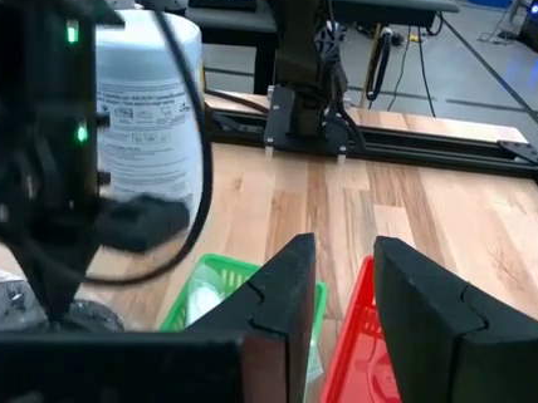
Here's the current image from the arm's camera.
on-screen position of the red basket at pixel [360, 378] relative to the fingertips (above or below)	below
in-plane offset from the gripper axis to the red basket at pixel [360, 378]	right 3.5 centimetres; down 22.4 centimetres
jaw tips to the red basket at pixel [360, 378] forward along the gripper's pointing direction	16.7 centimetres
